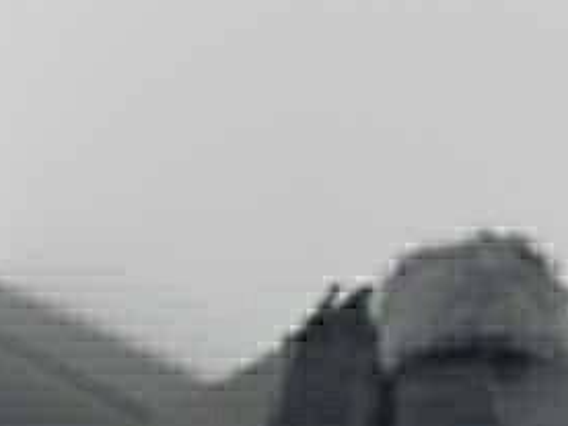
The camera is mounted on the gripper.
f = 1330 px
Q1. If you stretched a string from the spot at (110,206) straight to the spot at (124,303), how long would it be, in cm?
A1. 4.4 cm

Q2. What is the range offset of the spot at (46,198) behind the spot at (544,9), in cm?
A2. 16.3 cm

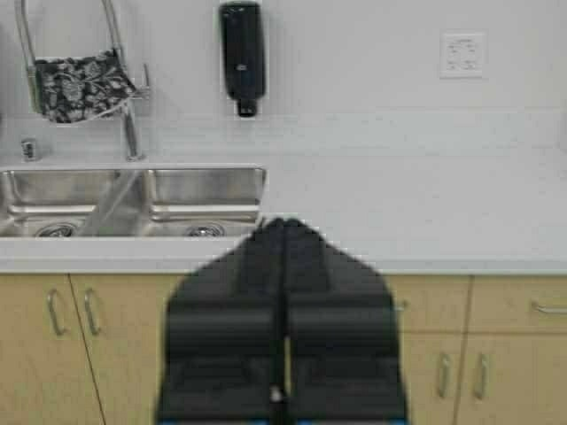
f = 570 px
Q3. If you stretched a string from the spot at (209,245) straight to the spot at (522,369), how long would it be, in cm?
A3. 65.3 cm

